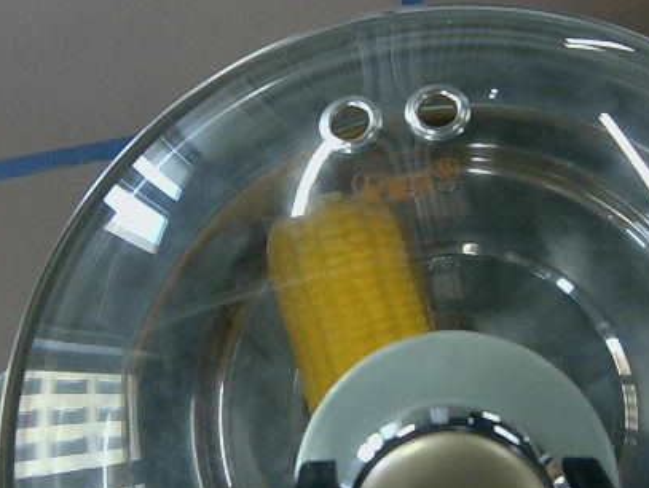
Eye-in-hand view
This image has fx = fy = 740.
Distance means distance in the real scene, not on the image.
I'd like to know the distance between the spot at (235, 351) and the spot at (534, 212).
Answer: Straight line: 0.116m.
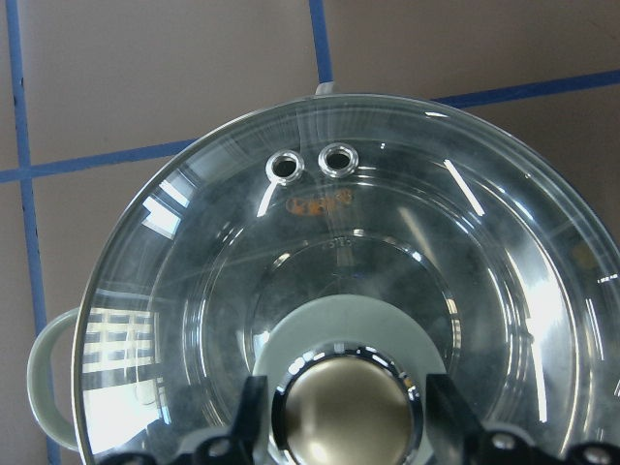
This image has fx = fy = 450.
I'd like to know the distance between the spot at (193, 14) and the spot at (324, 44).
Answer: Straight line: 0.105m.
